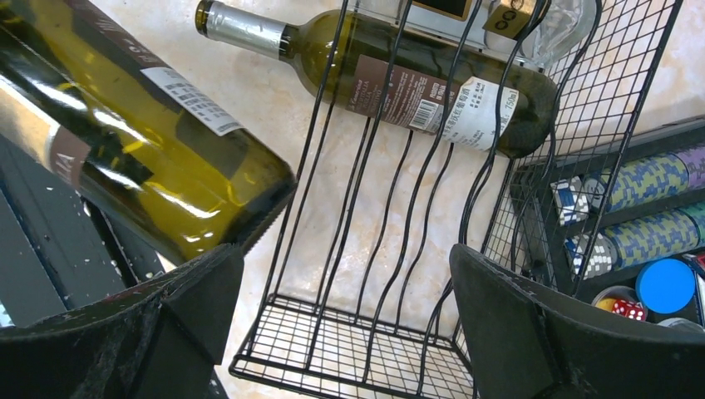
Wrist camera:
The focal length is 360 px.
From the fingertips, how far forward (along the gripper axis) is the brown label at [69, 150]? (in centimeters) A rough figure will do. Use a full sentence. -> Only counting the approach direction, the brown label at [69, 150] is forward of the fingertip plane by 3 centimeters.
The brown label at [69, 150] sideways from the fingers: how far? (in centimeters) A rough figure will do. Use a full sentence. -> I need to move sideways to line up with the brown label at [69, 150], and the move is 11 centimeters to the left.
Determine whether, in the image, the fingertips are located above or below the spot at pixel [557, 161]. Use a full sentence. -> In the image, the fingertips are below the spot at pixel [557, 161].
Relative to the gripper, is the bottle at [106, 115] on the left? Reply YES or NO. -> YES
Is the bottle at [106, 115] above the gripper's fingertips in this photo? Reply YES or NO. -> YES.
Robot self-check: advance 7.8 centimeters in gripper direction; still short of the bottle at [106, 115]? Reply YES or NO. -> NO
